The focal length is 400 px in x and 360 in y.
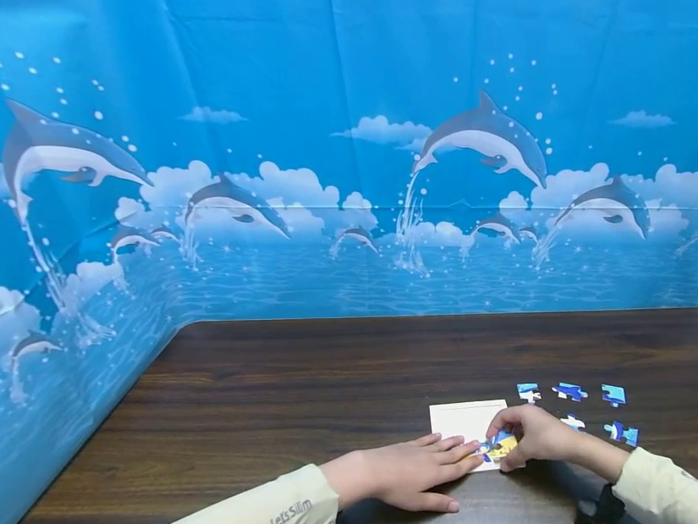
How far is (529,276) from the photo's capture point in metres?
0.658

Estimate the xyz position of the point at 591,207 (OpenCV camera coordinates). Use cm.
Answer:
(37.5, -9.8, 56.7)

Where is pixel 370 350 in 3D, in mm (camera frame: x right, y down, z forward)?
(36, 168, 682)

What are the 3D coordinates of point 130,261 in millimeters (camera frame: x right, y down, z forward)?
(-325, 1, 701)

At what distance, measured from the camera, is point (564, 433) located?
377mm

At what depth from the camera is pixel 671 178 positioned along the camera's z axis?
51.8cm

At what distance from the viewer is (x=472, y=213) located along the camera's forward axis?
613 mm

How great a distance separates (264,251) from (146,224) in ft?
0.579

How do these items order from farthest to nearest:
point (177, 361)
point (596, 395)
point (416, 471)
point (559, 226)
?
point (177, 361), point (559, 226), point (596, 395), point (416, 471)

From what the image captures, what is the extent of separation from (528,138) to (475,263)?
237mm

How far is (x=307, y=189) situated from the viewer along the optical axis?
643 mm

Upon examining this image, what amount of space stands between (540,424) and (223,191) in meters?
0.577

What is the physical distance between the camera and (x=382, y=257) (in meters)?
0.689

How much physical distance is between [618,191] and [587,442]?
16.34 inches

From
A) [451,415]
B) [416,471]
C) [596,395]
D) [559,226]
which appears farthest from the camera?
[451,415]

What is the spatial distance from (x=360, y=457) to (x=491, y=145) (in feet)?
1.548

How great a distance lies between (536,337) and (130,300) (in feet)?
2.154

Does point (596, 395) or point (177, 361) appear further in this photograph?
point (177, 361)

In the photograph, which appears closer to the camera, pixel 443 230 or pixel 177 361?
pixel 443 230

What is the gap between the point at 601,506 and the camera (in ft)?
1.122

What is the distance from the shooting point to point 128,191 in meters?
0.679

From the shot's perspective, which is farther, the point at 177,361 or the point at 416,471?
the point at 177,361

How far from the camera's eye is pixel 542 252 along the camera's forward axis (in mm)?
628
